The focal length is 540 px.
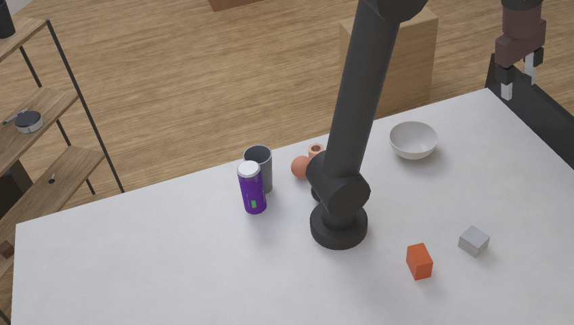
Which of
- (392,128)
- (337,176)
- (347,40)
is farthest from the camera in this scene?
(347,40)

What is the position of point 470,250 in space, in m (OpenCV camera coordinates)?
(0.385, 0.185, 1.134)

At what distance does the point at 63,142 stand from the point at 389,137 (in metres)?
1.93

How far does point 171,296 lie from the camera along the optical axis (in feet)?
3.72

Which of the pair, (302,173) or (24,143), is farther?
(24,143)

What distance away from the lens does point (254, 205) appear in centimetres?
124.7

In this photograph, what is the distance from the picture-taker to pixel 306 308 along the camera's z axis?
42.78 inches

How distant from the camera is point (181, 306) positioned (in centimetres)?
111.6

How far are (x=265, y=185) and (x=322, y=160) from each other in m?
0.23

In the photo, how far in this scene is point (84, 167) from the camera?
2098mm

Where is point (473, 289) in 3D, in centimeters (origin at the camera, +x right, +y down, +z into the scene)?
(37.3, 25.4, 108.4)

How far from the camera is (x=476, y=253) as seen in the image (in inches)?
44.23

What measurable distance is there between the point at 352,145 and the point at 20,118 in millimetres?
1292

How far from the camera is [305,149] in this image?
1421mm

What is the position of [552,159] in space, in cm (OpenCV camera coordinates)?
(64.5, -0.7, 131.8)

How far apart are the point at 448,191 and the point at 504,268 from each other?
23.1 cm

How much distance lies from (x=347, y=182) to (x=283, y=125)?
5.299ft

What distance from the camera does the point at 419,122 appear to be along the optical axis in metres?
1.38

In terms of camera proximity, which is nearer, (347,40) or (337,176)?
(337,176)

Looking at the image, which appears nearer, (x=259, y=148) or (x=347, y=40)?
(x=259, y=148)

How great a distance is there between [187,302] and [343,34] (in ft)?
5.30

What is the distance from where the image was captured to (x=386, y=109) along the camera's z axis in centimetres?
262.9

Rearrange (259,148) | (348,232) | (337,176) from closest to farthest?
(337,176) < (348,232) < (259,148)
